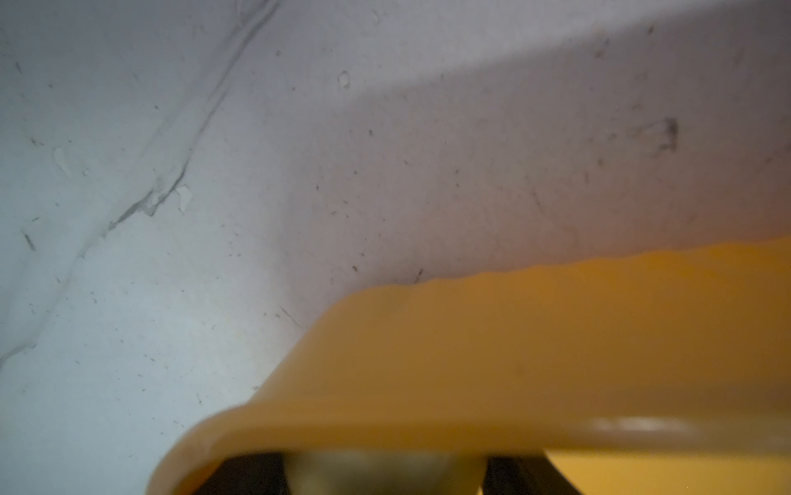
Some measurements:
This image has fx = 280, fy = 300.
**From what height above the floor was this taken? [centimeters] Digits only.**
9.2

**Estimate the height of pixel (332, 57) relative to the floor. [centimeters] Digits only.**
0.0

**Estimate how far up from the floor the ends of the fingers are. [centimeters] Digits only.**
2.2

